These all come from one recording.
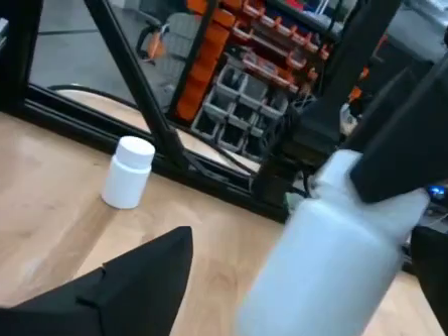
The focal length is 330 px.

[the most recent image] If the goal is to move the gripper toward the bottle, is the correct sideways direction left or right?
Left.

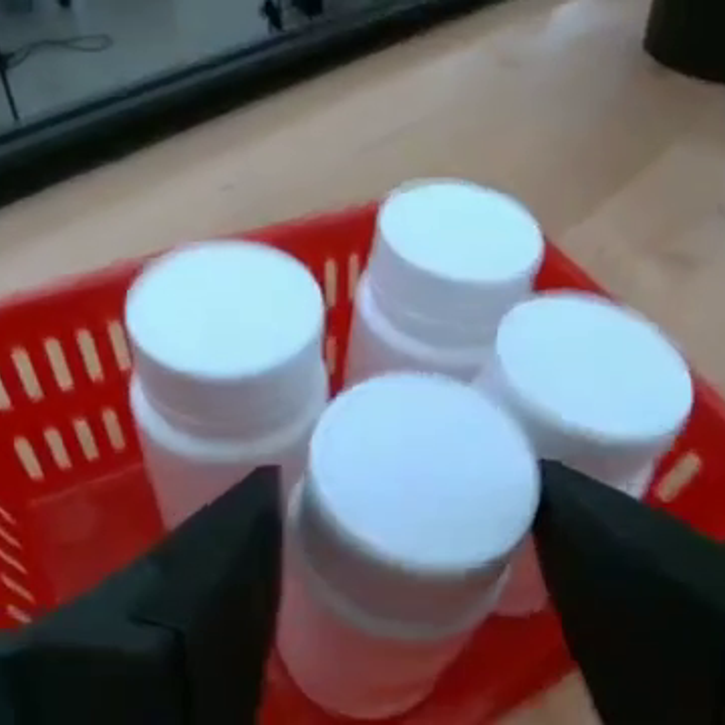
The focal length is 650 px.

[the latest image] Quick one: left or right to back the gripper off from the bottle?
Left.

